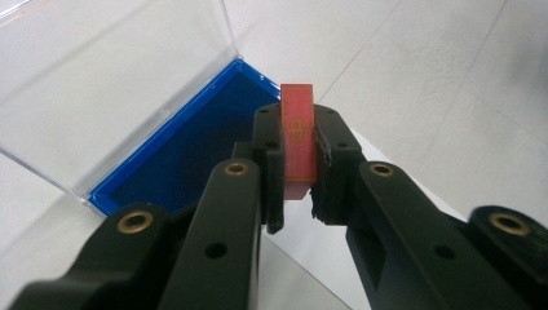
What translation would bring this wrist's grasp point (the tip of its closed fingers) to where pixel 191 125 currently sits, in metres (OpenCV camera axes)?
(-0.057, -0.014, 0.072)

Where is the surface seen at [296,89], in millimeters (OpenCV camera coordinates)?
(9, -25, 107)

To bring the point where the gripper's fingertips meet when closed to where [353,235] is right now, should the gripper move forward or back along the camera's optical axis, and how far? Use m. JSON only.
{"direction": "back", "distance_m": 0.022}

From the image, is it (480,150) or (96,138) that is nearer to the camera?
(96,138)

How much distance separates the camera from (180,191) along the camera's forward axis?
163 mm

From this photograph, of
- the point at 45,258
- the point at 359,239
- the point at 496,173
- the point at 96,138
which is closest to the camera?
the point at 359,239

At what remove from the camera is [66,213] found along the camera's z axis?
16.2cm

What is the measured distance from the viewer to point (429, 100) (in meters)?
0.240

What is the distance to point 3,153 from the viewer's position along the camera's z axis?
16.8 cm

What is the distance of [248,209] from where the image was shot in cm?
6.4

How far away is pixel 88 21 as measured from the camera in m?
0.213

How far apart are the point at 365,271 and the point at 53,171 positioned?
0.609ft

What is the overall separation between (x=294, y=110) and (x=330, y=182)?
0.033 meters

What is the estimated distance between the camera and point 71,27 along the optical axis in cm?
20.9

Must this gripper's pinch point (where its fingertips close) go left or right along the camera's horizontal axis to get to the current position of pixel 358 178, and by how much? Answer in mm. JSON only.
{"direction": "right", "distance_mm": 19}

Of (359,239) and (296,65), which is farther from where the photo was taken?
(296,65)

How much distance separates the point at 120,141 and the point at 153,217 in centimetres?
14.0

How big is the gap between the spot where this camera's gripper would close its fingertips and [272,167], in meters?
0.024

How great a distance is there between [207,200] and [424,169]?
19.5cm

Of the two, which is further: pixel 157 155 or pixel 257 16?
pixel 257 16

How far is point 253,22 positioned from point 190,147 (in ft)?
0.436

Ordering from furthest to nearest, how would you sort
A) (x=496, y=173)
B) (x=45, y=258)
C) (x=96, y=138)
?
(x=496, y=173), (x=96, y=138), (x=45, y=258)

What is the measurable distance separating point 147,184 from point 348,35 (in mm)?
209

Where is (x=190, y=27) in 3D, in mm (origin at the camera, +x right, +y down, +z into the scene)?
(-68, -104, 228)

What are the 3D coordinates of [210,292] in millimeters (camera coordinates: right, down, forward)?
(-10, 22, 46)

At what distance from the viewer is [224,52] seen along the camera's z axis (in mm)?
224

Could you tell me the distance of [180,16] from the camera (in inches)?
9.07
